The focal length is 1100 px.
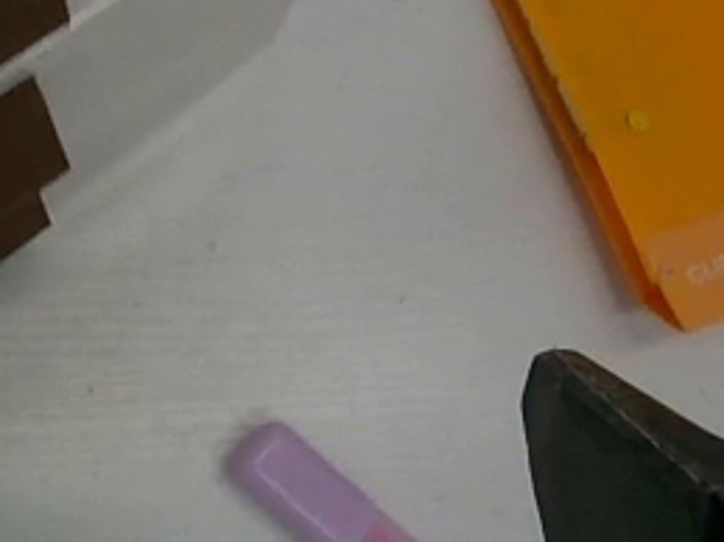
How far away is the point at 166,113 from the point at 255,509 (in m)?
0.132

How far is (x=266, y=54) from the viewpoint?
382 millimetres

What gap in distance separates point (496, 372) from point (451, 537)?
0.058 m

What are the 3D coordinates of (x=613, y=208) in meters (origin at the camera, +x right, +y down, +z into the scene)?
(0.086, -0.022, 0.387)

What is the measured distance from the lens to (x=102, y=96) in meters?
0.275

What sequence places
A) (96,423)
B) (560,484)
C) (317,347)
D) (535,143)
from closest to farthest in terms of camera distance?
(560,484) → (96,423) → (317,347) → (535,143)

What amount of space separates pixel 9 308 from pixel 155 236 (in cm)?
5.3

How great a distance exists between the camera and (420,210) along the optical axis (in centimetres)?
38.9

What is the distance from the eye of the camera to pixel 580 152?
15.62 inches

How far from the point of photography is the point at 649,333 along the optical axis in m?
0.406

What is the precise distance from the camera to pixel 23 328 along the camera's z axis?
34.1 centimetres

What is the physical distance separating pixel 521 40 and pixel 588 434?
305 mm

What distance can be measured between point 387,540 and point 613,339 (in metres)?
0.114

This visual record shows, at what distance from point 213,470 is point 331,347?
0.057 metres

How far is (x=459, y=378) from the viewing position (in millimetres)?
381

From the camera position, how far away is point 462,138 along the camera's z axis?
0.399 m

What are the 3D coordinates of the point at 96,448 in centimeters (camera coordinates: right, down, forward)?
(-8.4, 5.6, 34.1)

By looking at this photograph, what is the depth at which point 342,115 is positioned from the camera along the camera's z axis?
1.269 feet

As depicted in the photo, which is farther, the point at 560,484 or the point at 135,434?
the point at 135,434

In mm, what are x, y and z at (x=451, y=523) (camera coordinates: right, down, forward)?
(29, 84, 371)

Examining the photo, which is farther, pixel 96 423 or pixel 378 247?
pixel 378 247

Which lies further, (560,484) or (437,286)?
(437,286)

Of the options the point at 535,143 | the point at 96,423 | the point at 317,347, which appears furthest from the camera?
the point at 535,143
